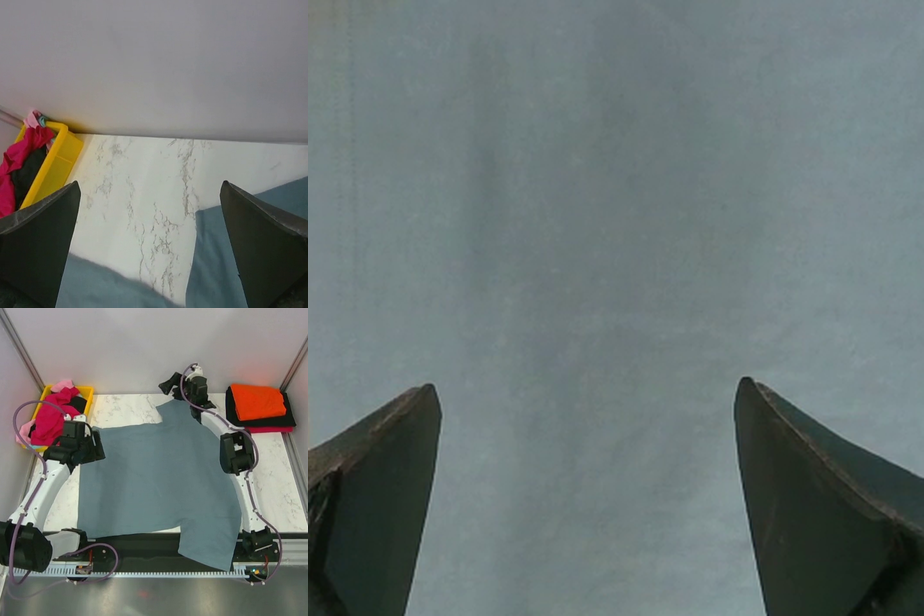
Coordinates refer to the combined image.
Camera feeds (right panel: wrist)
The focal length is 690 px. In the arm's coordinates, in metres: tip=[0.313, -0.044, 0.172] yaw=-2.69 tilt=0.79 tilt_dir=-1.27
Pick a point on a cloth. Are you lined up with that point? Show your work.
Cloth: at (722, 158)
Where the gripper would land if lowered vertically: (535, 322)
Error right in the picture ≈ 0.085 m
Error up in the picture ≈ 0.074 m
Picture right, in the arm's axes = (cos(yaw), sin(yaw)) = (cos(-2.69), sin(-2.69)) = (-0.900, -0.436)
Picture up, in the arm's axes = (-sin(yaw), cos(yaw)) = (0.436, -0.900)
Move = error right × picture right + error up × picture up = 0.085 × (-0.900, -0.436) + 0.074 × (0.436, -0.900) = (-0.044, -0.104) m
Target = tip + move = (0.313, -0.044) + (-0.044, -0.104) = (0.269, -0.148) m
Distance to move = √((-0.044)² + (-0.104)²) = 0.113 m
Lined up (within 0.02 m)? 0.113 ≥ 0.02, so no
